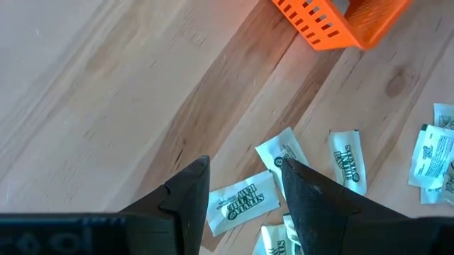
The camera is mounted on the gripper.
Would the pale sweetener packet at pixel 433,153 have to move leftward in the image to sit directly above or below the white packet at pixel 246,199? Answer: yes
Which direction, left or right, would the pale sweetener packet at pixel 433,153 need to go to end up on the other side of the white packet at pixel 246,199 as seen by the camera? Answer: left
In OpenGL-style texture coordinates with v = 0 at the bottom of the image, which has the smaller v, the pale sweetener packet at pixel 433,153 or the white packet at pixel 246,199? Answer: the white packet
